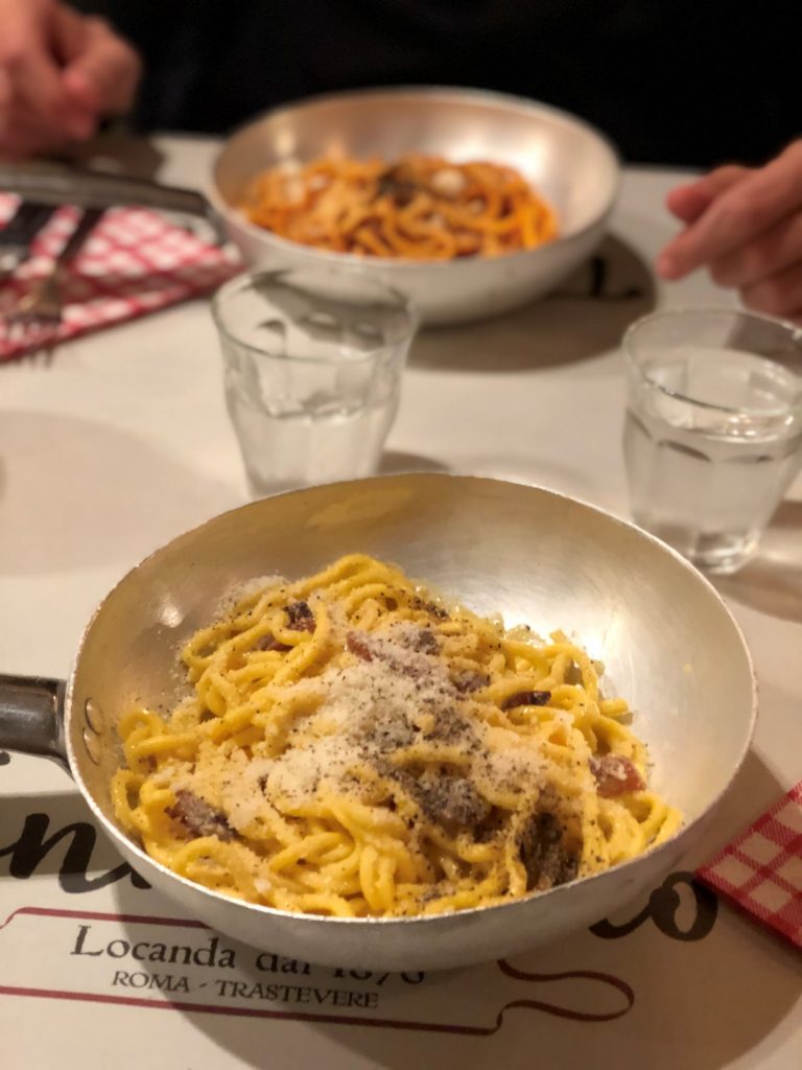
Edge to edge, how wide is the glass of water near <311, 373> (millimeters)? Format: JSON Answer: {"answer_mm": 83}
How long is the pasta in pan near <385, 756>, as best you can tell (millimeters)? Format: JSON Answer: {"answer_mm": 160}
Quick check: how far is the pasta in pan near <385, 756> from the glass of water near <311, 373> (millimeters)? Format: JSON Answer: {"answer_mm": 191}
